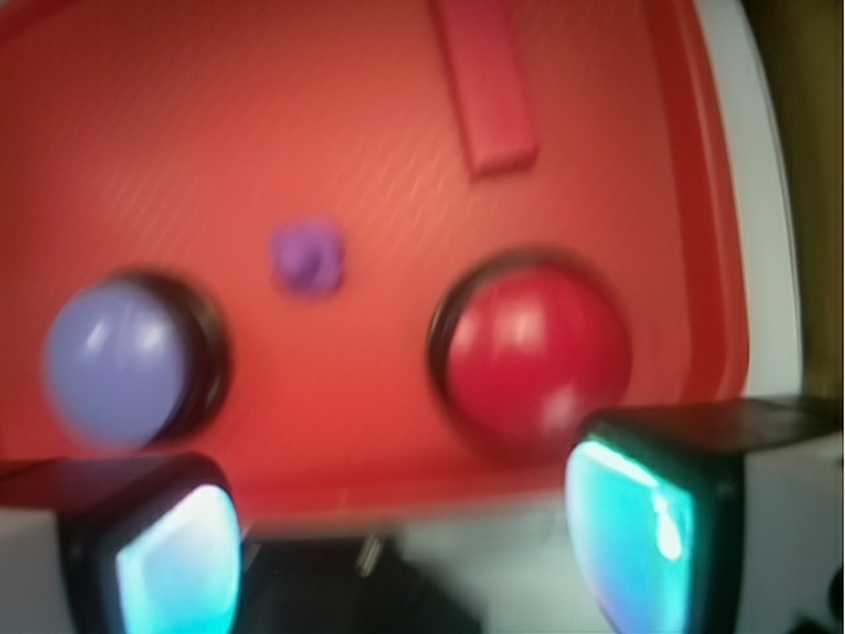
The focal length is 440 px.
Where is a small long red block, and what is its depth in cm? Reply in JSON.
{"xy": [489, 83], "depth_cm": 18.0}
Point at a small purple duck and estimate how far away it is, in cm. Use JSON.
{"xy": [308, 255], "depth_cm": 18.2}
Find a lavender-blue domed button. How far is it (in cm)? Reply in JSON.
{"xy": [118, 362], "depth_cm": 18.1}
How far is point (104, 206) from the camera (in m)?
0.21
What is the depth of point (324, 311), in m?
0.20
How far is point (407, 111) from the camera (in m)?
0.20
